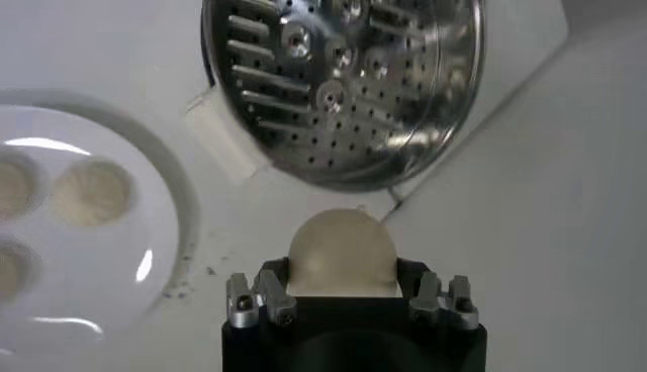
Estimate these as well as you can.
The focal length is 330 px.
[INFO] the spot at pixel (35, 112) camera range (m): 0.395
[INFO] the spot at pixel (403, 154) camera distance (m): 0.397
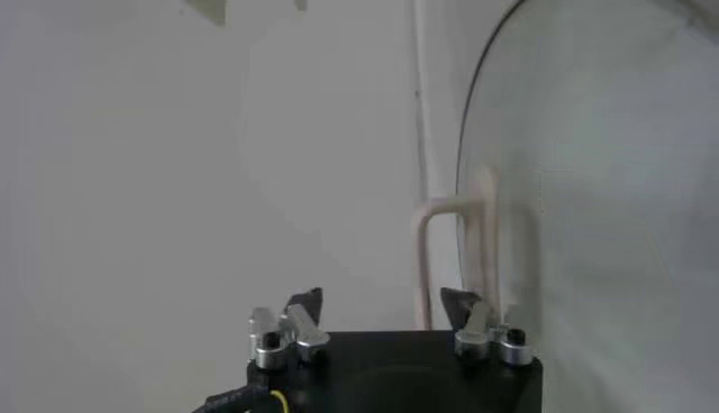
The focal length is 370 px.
[INFO] the spot at pixel (82, 395) camera range (m): 0.603
[INFO] the spot at pixel (371, 88) camera distance (m): 0.521
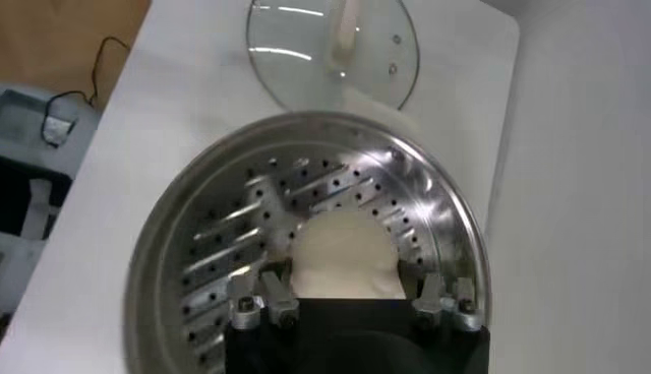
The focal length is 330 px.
[INFO] the spot at pixel (209, 318) camera range (m): 0.303
[INFO] the spot at pixel (629, 244) camera distance (m): 0.357
